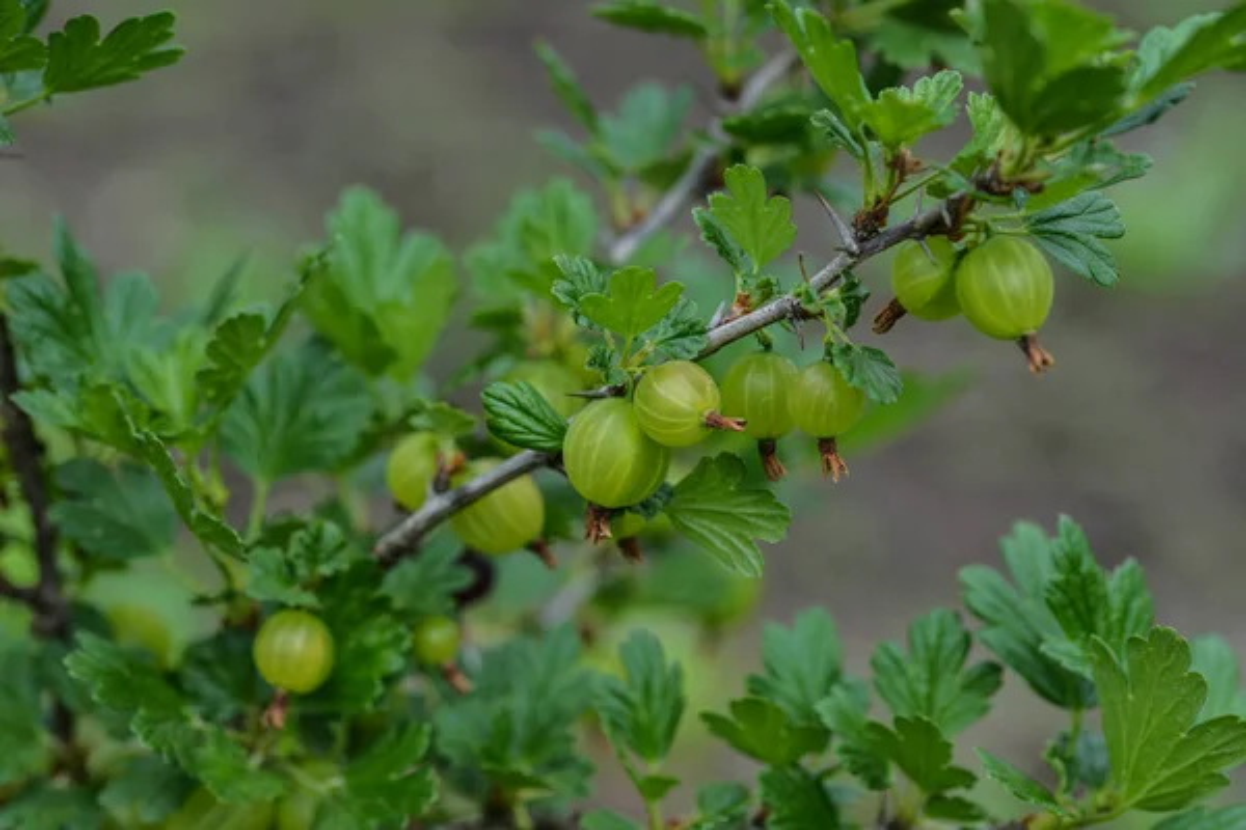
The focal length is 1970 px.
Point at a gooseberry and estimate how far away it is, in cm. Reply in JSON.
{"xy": [1008, 293], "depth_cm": 27.2}
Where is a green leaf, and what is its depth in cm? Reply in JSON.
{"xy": [167, 721], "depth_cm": 31.5}
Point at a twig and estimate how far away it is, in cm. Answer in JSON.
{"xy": [698, 164], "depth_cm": 39.7}
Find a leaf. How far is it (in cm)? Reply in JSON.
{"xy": [378, 287], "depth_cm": 36.9}
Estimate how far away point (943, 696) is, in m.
0.321
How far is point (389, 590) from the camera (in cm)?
32.9
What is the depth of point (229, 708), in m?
0.332
